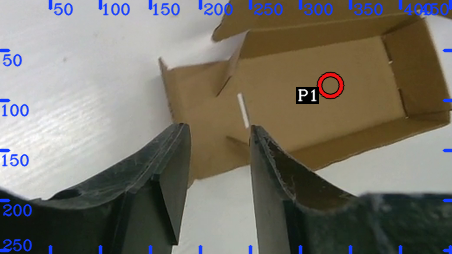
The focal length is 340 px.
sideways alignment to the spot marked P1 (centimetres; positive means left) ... -10.0
